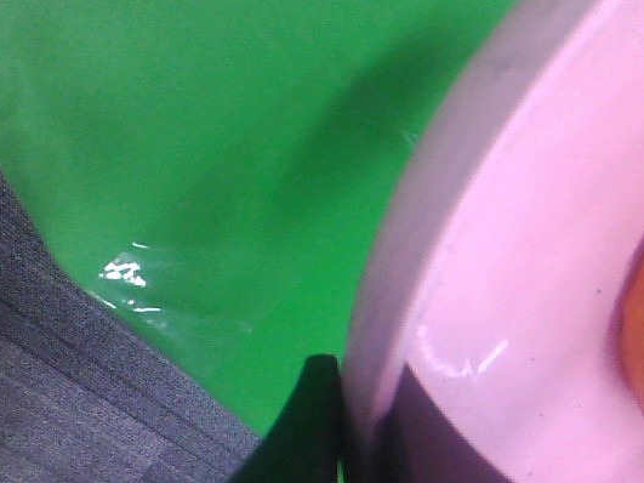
Of the spot at pixel (106, 387) and the spot at pixel (614, 265), the camera is closer to the spot at pixel (614, 265).
Between the spot at pixel (614, 382) and the spot at pixel (45, 103), the more distant from the lens is the spot at pixel (45, 103).
The segment joining the spot at pixel (614, 382) and the spot at pixel (614, 265) has a length of 3.6 centimetres.
Measured from the camera, the spot at pixel (214, 102) is 20.9 centimetres away.
In this image, the depth of the spot at pixel (234, 113) is roughly 21.2 centimetres.
